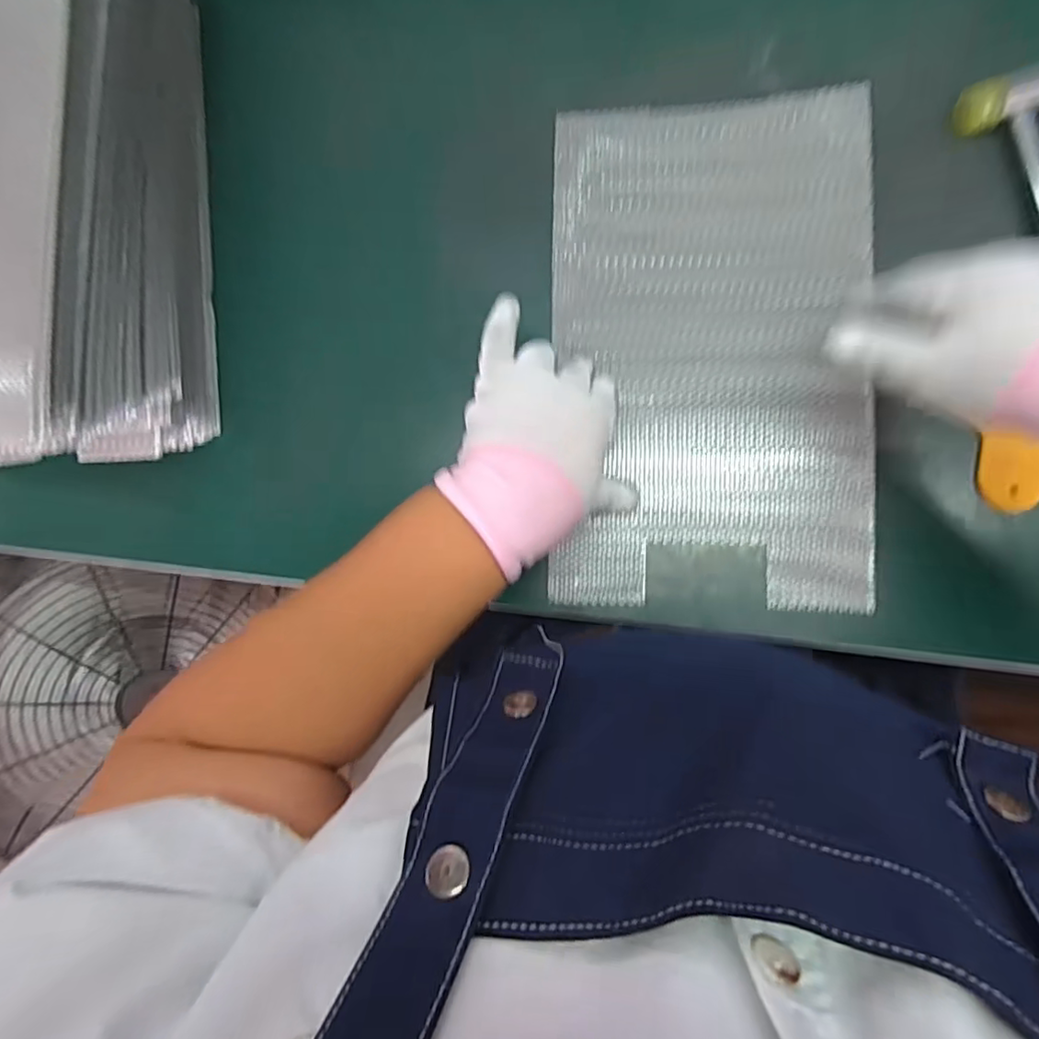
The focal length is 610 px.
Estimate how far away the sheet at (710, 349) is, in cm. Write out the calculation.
Endpoints: (773, 97), (773, 610)
Actual size ≈ 33.6 cm
Size in the image = 610 − 97 = 513 px
Depth = focal length × actual size ÷ size in the image = 610 × 33.6 ÷ 513 = 40.0 cm
